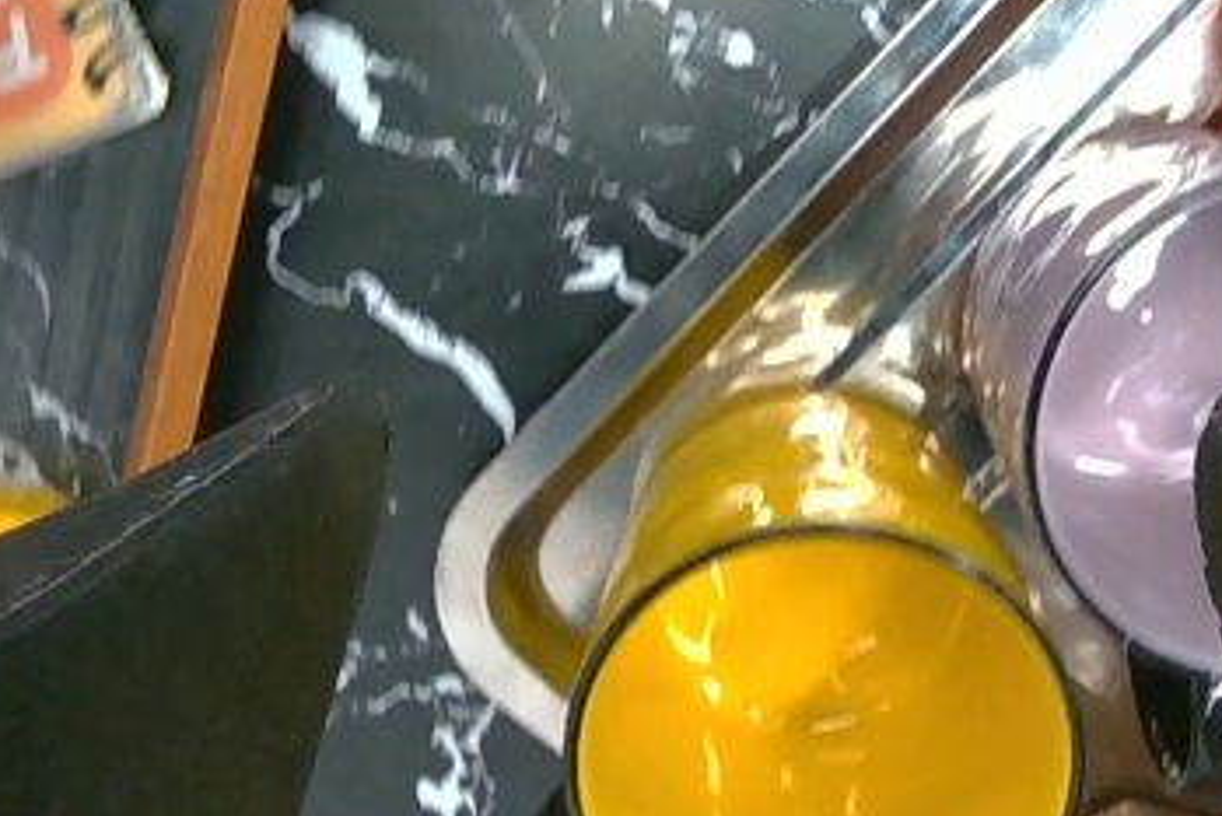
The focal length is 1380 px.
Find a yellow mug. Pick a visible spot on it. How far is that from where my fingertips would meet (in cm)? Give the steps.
Where the fingertips would meet: at (780, 419), depth ≈ 14.9 cm
Yellow mug: at (828, 716), depth ≈ 30.9 cm
Forward = object depth − fingertip depth = 30.9 − 14.9 = 16.0 cm
Right of the fingertips ≈ 0.9 cm
Down from the fingertips ≈ 8.7 cm
Total distance = √(forward² + right² + down²) = √(16.0² + 0.9² + 8.7²) = 18.2 cm
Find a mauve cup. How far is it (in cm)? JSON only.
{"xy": [1178, 267], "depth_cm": 30.5}
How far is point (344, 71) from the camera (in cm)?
29.2
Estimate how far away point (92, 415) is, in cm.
30.3
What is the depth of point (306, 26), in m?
0.290
